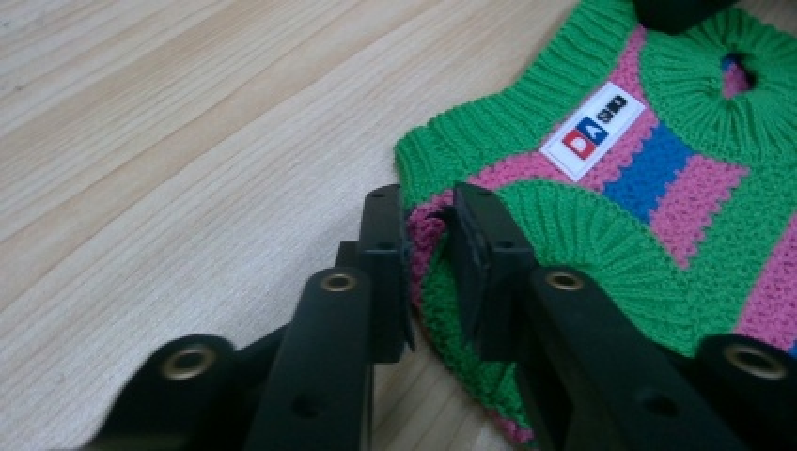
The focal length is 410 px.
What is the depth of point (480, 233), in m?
0.081
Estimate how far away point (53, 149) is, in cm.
12.1
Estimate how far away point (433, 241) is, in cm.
9.9
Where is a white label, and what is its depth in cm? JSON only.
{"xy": [596, 126], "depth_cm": 11.4}
